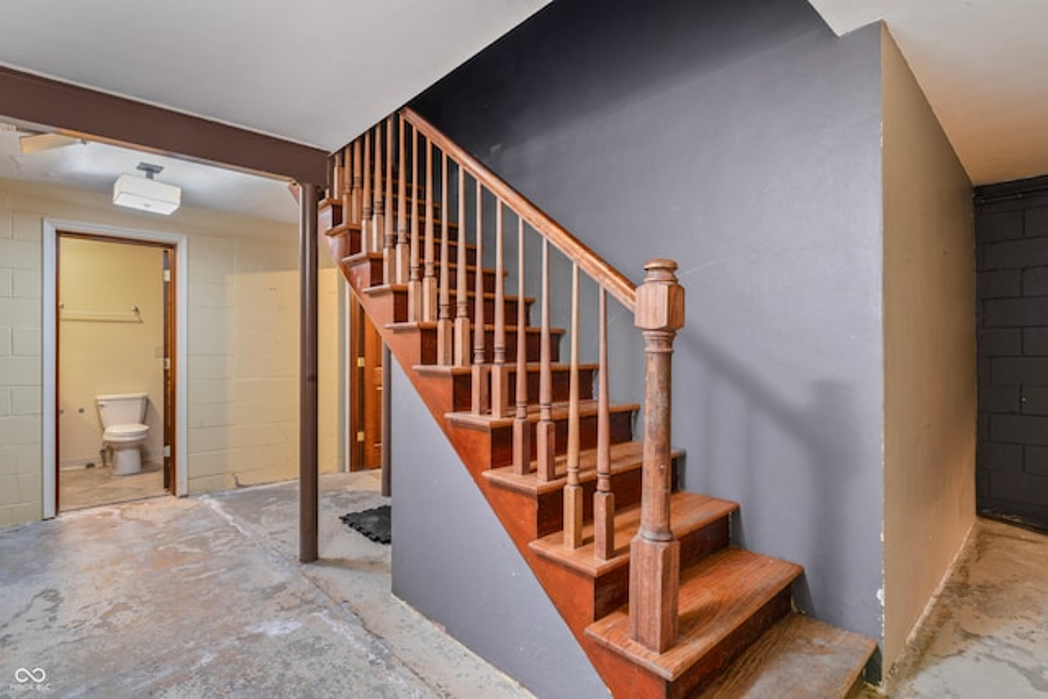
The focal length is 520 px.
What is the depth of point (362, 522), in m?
3.42
